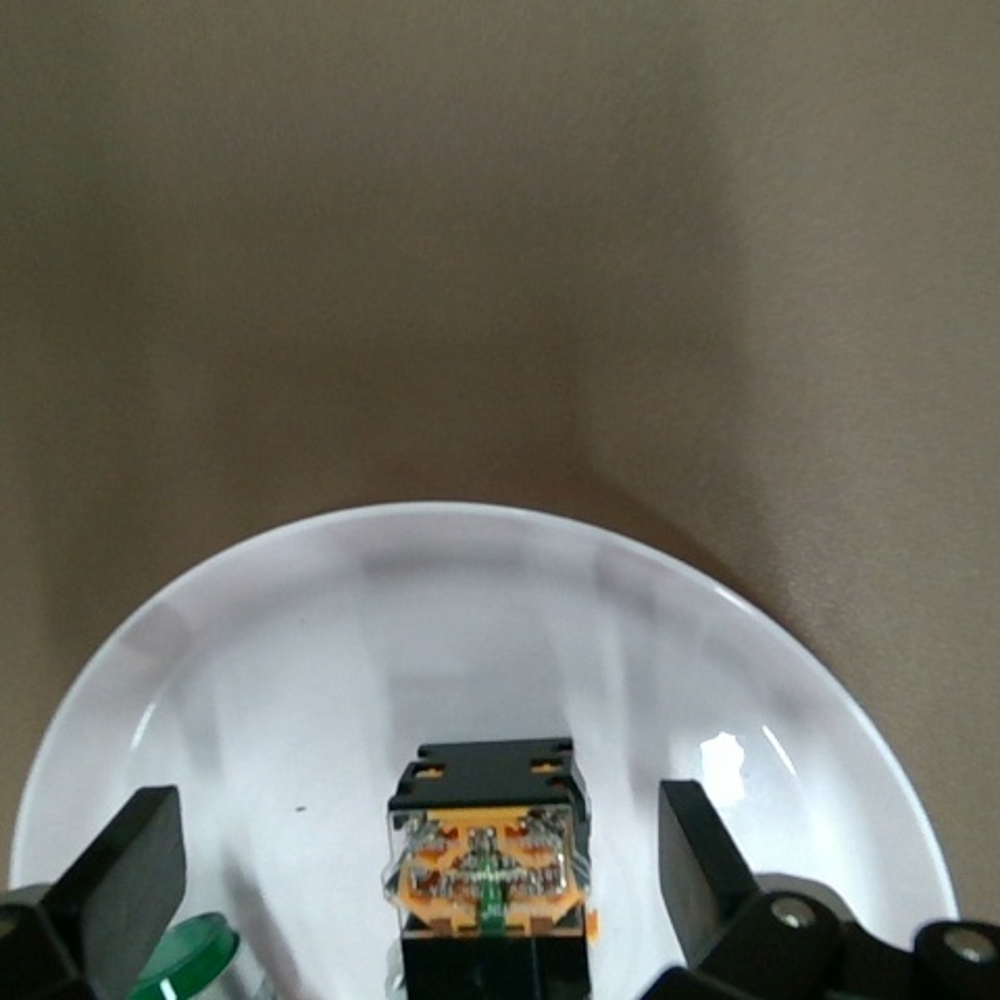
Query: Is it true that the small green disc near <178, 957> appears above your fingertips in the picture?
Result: no
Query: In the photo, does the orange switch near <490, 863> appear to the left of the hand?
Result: no
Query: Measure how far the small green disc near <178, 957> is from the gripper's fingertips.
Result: approximately 5.6cm
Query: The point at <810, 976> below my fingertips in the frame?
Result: yes
